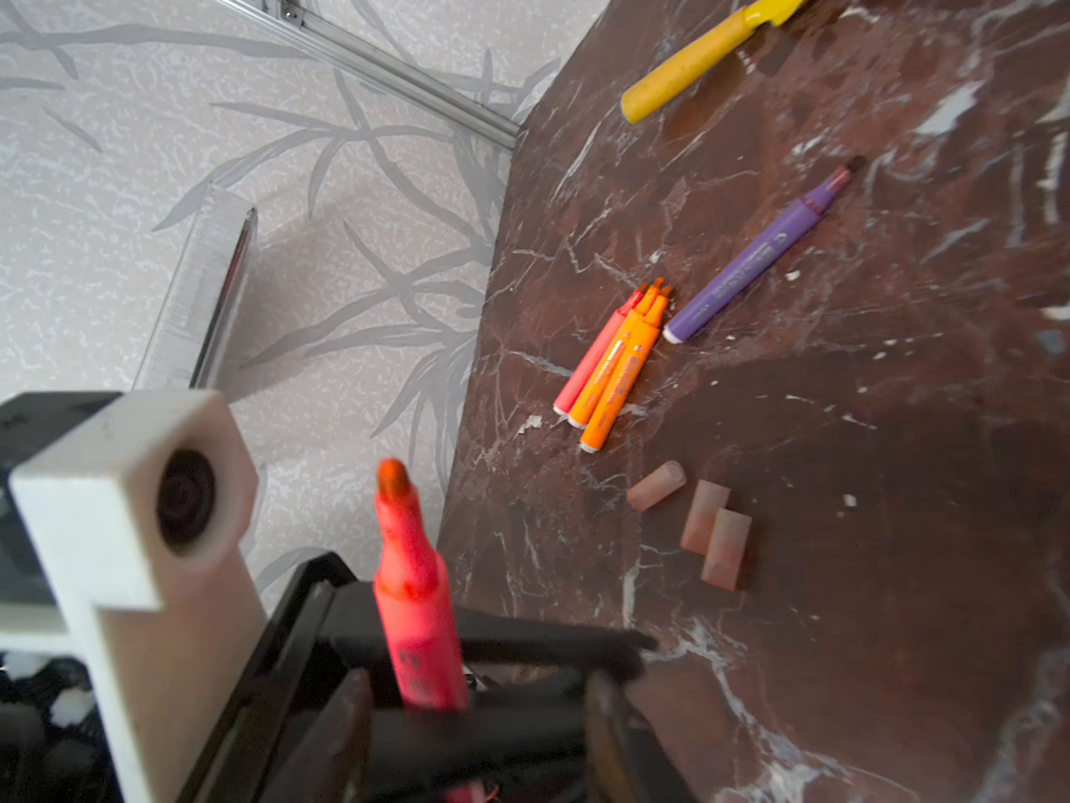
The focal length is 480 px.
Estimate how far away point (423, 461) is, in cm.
73.9
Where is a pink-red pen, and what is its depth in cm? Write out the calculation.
Location: (419, 579)
Edges: (374, 593), (447, 580)
Span in pixels = √((447 - 374)² + (593 - 580)²) = 74 px
Actual span ≈ 1.5 cm
Depth = focal length × actual span / span in pixels = 480 × 1.5 / 74 = 9.7 cm
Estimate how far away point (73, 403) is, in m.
0.094
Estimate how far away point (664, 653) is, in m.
0.273
